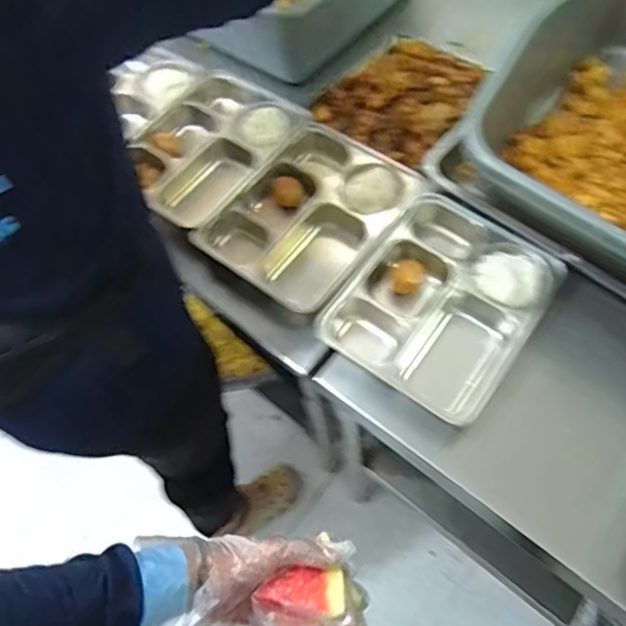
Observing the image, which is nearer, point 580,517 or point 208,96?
point 580,517

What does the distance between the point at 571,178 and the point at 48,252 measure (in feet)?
2.23

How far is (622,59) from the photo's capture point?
90.0 cm

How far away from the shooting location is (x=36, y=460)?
6.158ft

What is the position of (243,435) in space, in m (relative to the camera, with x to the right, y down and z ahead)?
(-0.191, 0.338, 1.538)

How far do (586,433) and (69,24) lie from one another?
704 millimetres

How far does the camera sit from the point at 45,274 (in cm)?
55.2

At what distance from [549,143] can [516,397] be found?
1.232 feet

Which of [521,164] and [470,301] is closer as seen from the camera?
[470,301]

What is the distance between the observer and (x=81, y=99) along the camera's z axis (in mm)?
476

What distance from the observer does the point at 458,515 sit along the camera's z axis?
1.07 metres

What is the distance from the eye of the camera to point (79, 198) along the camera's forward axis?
0.52 metres

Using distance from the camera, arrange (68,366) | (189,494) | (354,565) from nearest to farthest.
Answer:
(68,366) → (189,494) → (354,565)

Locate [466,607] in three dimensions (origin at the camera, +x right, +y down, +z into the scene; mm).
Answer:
(352, 675, 1283)

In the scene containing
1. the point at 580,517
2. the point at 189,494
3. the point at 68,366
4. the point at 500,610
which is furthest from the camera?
the point at 500,610

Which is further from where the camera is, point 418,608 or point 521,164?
point 418,608

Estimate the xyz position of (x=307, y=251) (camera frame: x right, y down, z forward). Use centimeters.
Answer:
(-0.8, -9.0, 82.2)

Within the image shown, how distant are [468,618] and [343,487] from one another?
417mm

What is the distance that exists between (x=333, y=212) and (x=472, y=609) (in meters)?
1.00

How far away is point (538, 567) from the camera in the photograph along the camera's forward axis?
105.4 cm

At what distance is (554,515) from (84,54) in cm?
71.1

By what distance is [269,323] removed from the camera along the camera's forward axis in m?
0.81

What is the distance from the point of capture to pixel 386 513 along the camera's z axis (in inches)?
57.70
